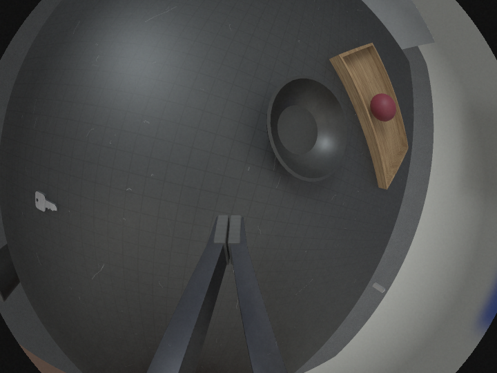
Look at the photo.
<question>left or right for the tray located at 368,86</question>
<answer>right</answer>
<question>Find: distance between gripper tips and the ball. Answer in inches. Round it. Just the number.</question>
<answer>10</answer>
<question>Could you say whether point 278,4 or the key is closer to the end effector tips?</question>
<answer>key</answer>
